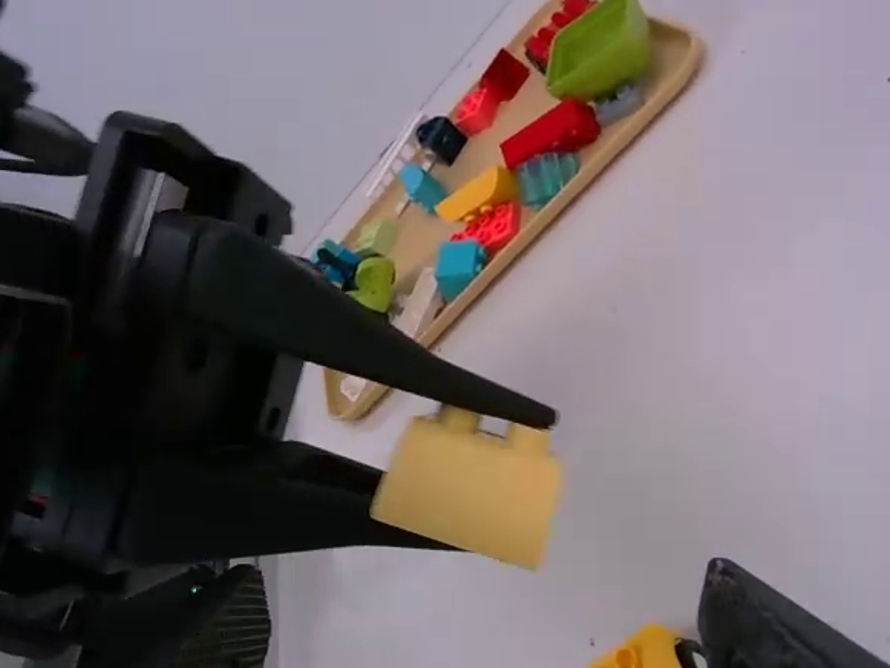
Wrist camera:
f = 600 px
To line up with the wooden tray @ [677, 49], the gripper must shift right.
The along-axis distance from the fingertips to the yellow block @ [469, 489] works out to 2.3 cm.
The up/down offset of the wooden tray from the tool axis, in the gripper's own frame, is 9.4 cm up.
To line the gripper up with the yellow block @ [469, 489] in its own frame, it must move 0.3 cm up.
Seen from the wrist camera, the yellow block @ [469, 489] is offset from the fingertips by 0.2 cm left.
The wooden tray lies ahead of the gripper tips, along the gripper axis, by 37.9 cm.
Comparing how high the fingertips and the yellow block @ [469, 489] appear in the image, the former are lower.
